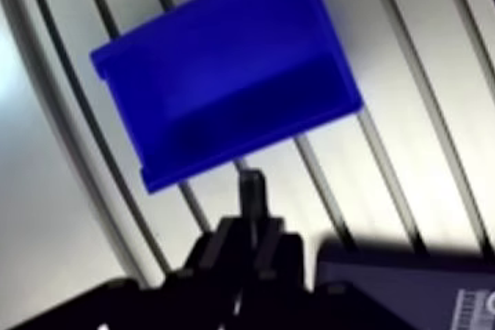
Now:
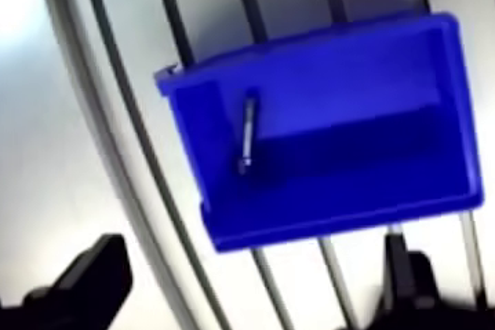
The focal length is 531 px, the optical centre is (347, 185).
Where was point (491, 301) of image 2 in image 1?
[428, 242]
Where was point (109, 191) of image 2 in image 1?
[70, 180]
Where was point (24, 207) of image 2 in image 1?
[2, 211]
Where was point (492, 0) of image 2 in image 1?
out of view
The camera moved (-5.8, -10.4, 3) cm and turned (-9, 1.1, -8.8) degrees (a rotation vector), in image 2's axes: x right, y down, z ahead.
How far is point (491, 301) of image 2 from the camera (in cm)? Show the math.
Same point in image 1: (428, 242)
Lens distortion: too large to triangulate
Depth by eye ≈ 38.4 cm
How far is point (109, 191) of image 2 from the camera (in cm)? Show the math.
Same point in image 1: (70, 180)
Lens distortion: too large to triangulate
Depth by eye ≈ 34.5 cm
